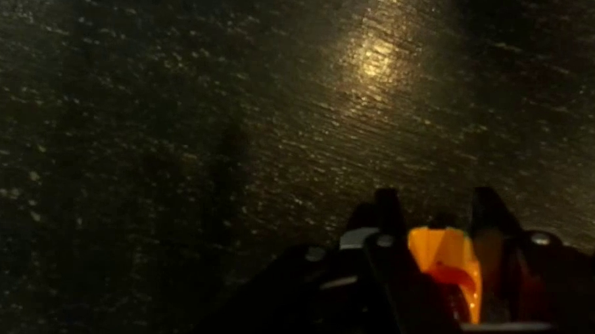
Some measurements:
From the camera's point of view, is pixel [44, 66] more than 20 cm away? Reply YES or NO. NO
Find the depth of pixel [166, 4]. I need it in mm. 178 mm
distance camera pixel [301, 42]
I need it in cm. 18.3 cm
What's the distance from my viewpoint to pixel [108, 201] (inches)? 6.6 in
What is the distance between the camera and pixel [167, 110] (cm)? 17.4 cm
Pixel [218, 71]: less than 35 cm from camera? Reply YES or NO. YES
